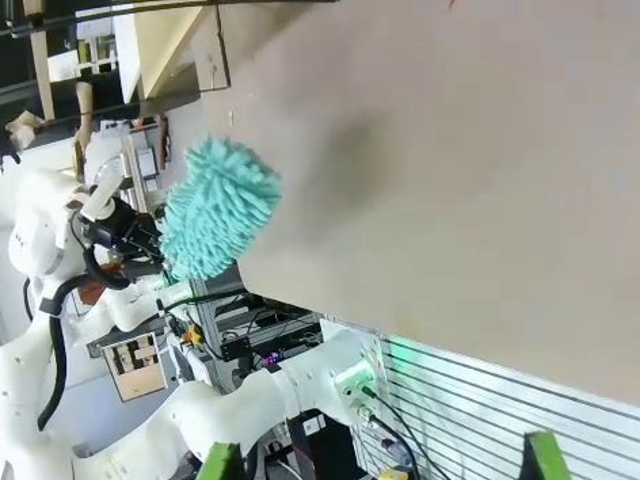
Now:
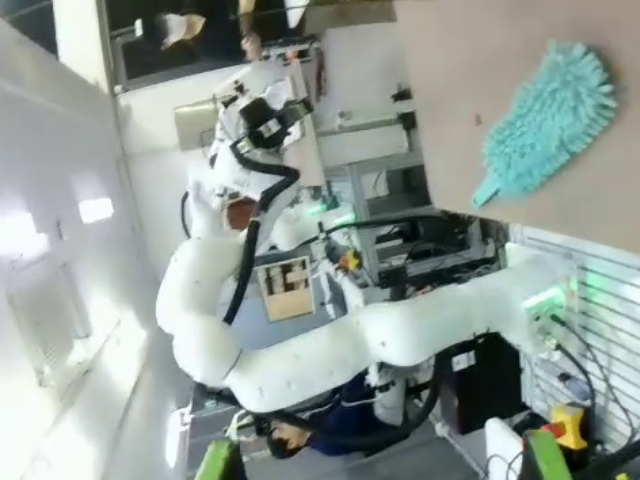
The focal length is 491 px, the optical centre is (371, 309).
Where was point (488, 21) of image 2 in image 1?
[271, 112]
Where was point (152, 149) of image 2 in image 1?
[4, 225]
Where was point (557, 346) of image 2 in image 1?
[371, 417]
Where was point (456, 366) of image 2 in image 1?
[308, 431]
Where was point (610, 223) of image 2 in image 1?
[384, 309]
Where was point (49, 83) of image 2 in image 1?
out of view
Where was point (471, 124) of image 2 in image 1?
hidden
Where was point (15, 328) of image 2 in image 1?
out of view
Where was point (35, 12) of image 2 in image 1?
out of view
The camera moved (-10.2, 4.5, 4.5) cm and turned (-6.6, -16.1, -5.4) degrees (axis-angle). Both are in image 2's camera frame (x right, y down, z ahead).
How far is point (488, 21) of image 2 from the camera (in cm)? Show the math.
In image 1: (271, 112)
Lens distortion: too large to triangulate
Depth ~ 63.9 cm
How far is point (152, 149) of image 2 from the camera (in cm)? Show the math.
In image 1: (4, 225)
Lens distortion: too large to triangulate
Depth ~ 587.6 cm
